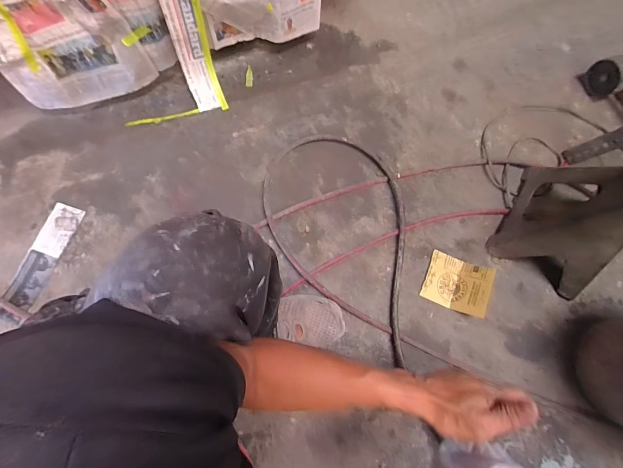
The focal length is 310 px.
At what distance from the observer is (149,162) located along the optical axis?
79.3cm

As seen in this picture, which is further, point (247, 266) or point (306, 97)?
point (306, 97)

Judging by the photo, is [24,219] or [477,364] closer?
[477,364]

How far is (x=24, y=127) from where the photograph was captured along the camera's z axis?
86.7 cm

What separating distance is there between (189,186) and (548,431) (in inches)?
35.74

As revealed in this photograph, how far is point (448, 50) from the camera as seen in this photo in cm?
92.7

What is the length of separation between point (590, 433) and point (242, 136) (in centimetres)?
94.1

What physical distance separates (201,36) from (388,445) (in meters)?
1.028

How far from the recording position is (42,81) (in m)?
0.772

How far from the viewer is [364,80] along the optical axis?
893 millimetres

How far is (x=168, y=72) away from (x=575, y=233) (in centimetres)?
106.8

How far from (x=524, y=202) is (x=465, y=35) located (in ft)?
1.912

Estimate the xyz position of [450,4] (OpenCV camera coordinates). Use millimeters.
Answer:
(448, -737, 997)

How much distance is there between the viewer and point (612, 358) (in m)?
0.470

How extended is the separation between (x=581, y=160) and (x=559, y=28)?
1.439ft

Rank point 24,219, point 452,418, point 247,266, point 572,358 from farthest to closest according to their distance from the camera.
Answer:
1. point 24,219
2. point 572,358
3. point 452,418
4. point 247,266

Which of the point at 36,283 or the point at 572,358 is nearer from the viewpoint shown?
the point at 572,358

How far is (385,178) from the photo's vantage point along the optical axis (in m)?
0.767

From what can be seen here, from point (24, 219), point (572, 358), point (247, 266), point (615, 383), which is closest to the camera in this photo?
point (247, 266)

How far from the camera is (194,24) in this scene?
75.8cm

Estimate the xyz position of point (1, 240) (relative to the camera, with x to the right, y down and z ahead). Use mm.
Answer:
(-722, 16, 725)

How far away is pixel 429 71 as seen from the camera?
879mm

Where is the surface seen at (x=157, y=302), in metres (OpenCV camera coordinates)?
(-0.114, 0.051, 0.231)
